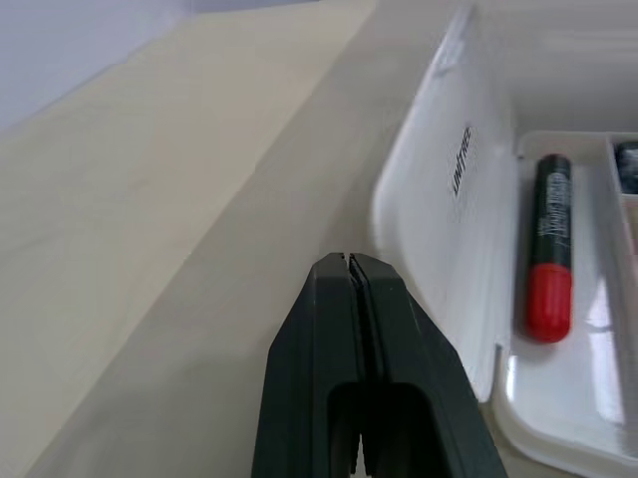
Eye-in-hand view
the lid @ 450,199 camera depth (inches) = 6
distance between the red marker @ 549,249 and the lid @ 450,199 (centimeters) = 6
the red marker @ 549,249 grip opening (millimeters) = 17
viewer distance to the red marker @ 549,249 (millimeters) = 170
